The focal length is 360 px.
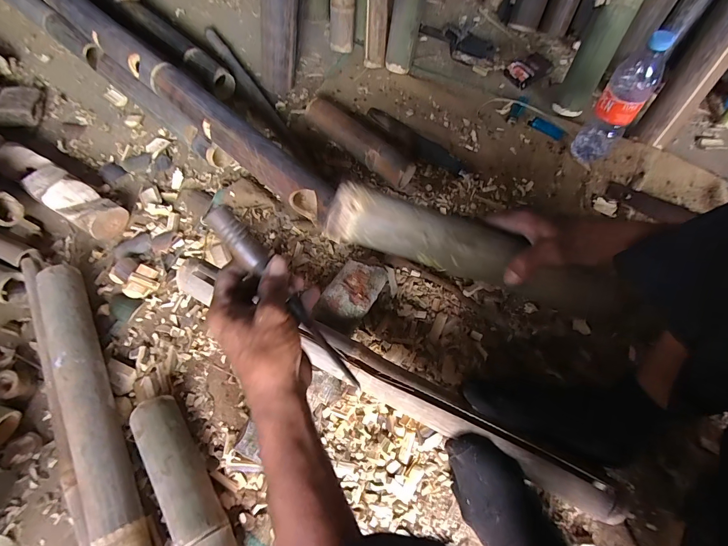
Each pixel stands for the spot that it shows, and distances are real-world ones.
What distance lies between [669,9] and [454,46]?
42.2 cm

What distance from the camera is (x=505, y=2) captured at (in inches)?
35.26

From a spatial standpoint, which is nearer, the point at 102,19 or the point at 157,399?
the point at 157,399

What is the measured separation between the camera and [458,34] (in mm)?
847

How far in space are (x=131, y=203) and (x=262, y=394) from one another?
615mm

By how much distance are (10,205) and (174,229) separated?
27.3cm

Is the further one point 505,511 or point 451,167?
point 451,167

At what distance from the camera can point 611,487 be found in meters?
0.44

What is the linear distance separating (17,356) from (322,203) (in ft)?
1.78

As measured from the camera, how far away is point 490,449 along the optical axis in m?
0.44

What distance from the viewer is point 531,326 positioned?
0.58 m

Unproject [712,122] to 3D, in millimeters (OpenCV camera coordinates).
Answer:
(727, -315, 746)

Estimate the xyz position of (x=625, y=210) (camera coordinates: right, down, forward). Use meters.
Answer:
(0.488, -0.116, 0.666)

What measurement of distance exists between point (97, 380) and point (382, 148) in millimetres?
590

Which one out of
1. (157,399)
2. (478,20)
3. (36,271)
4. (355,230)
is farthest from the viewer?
(478,20)

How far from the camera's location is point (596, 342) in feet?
1.88

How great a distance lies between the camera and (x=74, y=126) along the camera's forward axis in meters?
0.77

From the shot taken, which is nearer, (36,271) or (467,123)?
(36,271)

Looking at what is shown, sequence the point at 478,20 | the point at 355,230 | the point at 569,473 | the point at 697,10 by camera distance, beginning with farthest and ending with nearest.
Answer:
1. the point at 478,20
2. the point at 697,10
3. the point at 569,473
4. the point at 355,230

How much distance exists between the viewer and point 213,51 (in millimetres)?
854

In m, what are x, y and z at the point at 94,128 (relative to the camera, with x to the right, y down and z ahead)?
(-0.586, -0.315, 0.777)

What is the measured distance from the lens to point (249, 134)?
594 millimetres

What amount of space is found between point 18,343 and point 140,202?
11.95 inches
